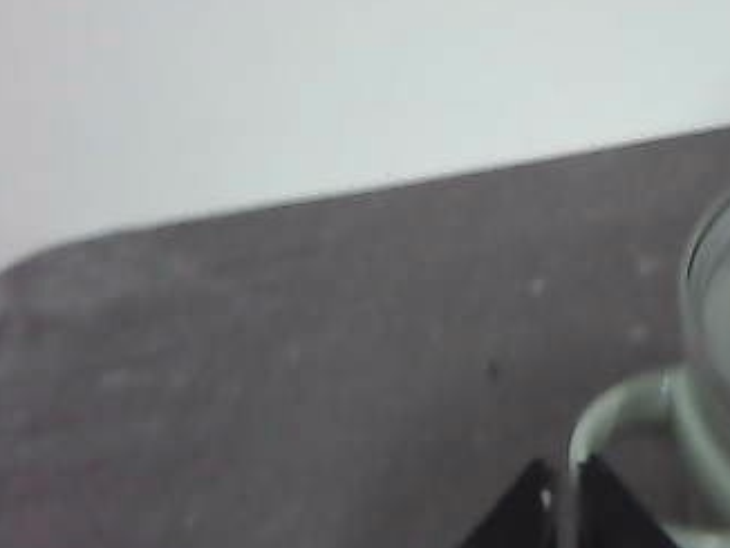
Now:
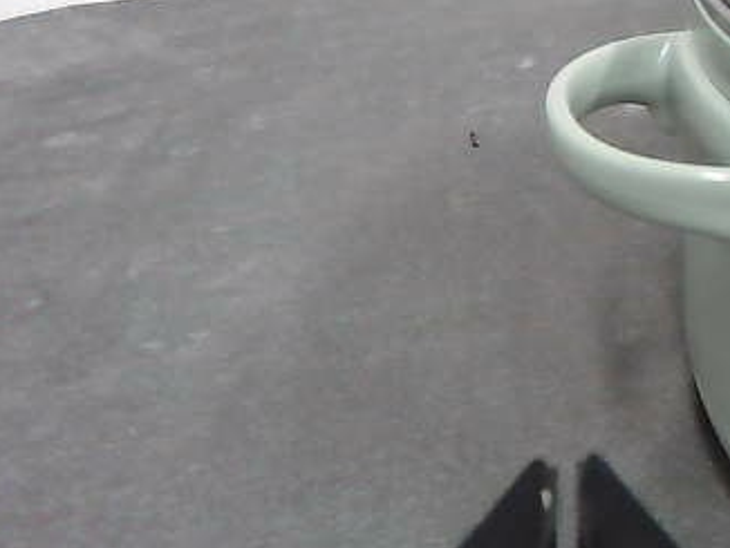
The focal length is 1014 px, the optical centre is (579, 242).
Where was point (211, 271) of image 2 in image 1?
[261, 519]
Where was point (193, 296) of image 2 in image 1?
[246, 546]
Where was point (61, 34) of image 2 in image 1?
[107, 260]
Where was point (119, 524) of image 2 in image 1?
out of view
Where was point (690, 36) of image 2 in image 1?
[686, 374]
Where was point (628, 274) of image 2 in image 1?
hidden
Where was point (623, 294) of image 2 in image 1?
hidden
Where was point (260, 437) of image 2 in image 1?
out of view
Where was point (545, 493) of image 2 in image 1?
on the gripper
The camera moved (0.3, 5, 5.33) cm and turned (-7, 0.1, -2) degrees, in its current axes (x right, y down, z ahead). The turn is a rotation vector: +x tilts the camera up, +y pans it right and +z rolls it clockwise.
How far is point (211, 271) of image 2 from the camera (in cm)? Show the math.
In image 1: (261, 519)
Lens distortion: small
Without the rotation = (261, 519) rotated by (7, -0.1, 2) degrees = (260, 379)
Parallax in y = 379 - 271 = 108 px
Pixels from centre = 379 - 242 = 137 px
Depth = (focal length * move down - pixels from centre * move ahead) / parallax = (1014 * 5 - 137 * 5.33) / 108 = (5070 - 730.21) / 108 = 4339.79 / 108 = 40.2 cm
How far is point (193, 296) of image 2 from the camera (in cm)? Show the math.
In image 1: (246, 546)
Lens distortion: small
Without the rotation = (246, 546) rotated by (7, -0.1, 2) degrees = (245, 404)
Parallax in y = 404 - 296 = 108 px
Pixels from centre = 404 - 242 = 162 px
Depth = (focal length * move down - pixels from centre * move ahead) / parallax = (1014 * 5 - 162 * 5.33) / 108 = (5070 - 863.46) / 108 = 4206.54 / 108 = 38.9 cm
